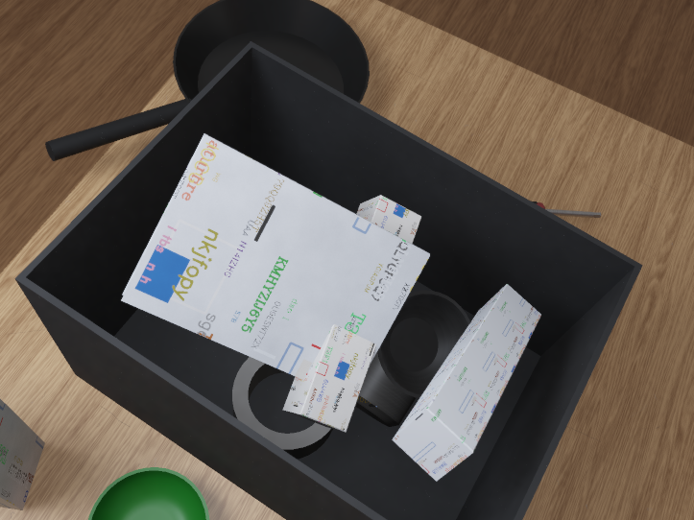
[request] Which one is deeper in the image, the book at pixel (269, 263) or the bowl at pixel (421, 340)?
[reply] The bowl is deeper.
[request] is the spot at (254, 248) closer than 20 centimetres to the camera
(yes/no)
[reply] no
[request] From the camera's point of view, is the spot at (550, 503) or the spot at (529, 495) farther away?
[reply] The spot at (550, 503) is further away.
[request] Estimate how far the box at pixel (468, 385) lies from the book at pixel (269, 263) in the physical scene. No need to be exact.
[reply] Roughly 17 centimetres in a straight line.
[request] How far does the camera sit from the spot at (236, 9)? No need to be exact.
[reply] The depth is 94 centimetres.
[request] The spot at (529, 495) to the spot at (582, 243), how far? No need to be exact.
[reply] Just about 23 centimetres.
[request] Camera-to-box at pixel (468, 385) range? No need to be exact.
[reply] 51 centimetres from the camera.
[request] How far does the camera sit from the spot at (82, 334)? No need to be exact.
[reply] About 55 centimetres.
